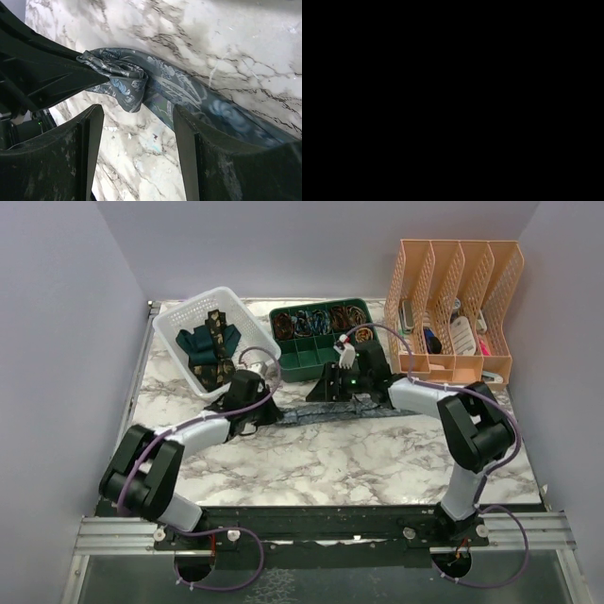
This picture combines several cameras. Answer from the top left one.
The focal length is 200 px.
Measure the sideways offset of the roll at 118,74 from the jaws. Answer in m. left by 0.019 m
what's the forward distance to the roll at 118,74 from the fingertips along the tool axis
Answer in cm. 5.0 cm
